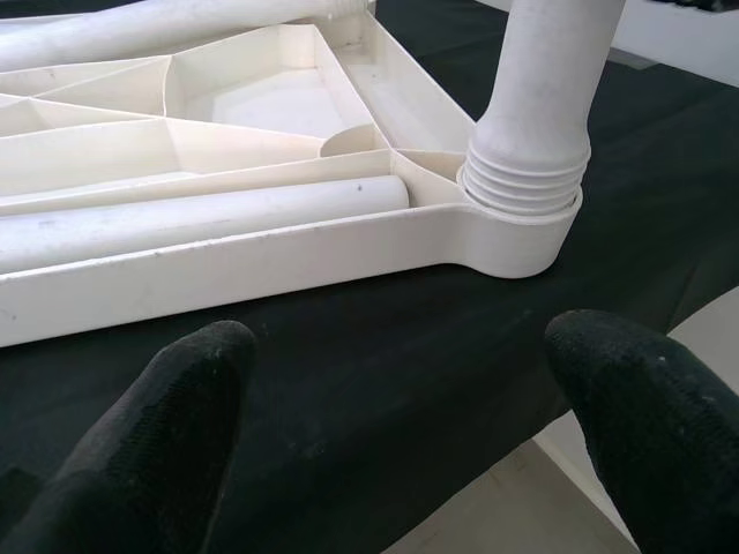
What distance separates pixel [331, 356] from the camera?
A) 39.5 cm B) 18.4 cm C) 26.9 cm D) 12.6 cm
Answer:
B
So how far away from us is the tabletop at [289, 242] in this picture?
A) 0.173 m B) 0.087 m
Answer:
A
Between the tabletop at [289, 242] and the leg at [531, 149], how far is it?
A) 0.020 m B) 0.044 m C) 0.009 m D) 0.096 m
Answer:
D
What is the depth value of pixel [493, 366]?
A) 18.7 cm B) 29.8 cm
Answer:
A
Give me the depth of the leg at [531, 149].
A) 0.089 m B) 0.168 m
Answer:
B
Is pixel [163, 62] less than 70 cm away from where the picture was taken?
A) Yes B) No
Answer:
A
